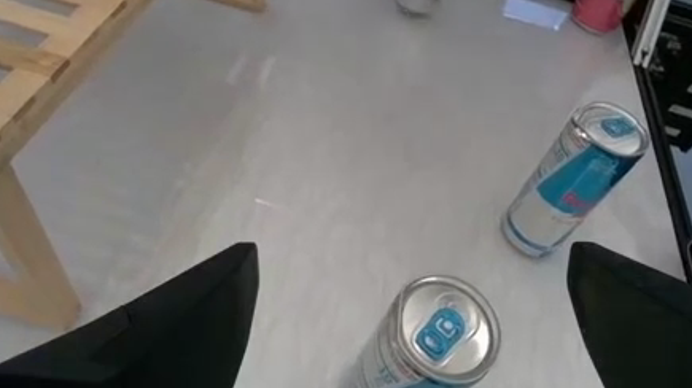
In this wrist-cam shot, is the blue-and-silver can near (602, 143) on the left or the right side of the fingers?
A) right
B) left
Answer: A)
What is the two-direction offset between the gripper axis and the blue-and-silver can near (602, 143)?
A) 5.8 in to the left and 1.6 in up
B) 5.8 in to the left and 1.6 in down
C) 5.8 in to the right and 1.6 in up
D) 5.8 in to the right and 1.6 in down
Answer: D)
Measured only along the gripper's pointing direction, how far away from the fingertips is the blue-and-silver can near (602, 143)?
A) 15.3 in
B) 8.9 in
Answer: B)
